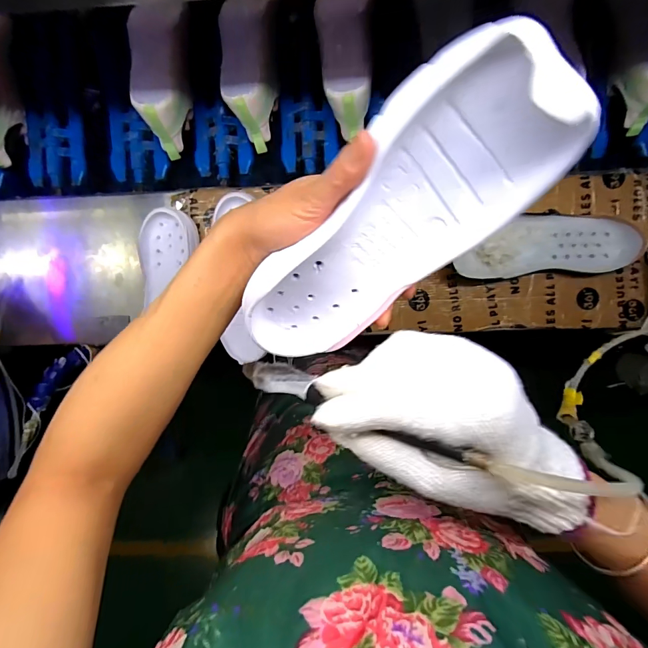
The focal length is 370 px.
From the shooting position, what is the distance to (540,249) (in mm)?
553

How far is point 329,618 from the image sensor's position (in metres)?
0.167

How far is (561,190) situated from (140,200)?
2.118 feet

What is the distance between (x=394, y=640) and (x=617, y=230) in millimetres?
602

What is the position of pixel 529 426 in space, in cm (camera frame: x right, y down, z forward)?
(10.7, 5.3, 19.6)

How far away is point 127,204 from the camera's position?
1.905 feet

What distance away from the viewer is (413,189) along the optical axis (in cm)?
22.3

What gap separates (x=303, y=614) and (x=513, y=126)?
25.4 centimetres

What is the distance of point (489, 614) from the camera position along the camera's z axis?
6.62 inches

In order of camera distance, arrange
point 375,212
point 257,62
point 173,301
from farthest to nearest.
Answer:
point 257,62
point 173,301
point 375,212

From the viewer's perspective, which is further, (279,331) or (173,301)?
(279,331)

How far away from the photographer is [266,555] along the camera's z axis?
0.207 metres

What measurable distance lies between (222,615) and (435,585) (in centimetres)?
10.0

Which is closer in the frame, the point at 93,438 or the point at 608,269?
the point at 93,438

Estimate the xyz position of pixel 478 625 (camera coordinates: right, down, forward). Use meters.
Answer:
(0.066, 0.128, 0.160)

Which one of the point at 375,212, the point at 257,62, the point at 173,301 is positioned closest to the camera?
the point at 375,212

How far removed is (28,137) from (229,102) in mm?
361

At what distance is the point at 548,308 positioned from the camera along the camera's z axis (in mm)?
582

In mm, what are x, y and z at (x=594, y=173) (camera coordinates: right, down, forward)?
(402, -224, 558)

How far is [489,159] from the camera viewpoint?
0.207 meters

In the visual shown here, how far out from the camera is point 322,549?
0.204 meters

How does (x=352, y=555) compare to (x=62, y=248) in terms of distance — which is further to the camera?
(x=62, y=248)

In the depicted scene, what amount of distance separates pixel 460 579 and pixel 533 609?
0.110ft
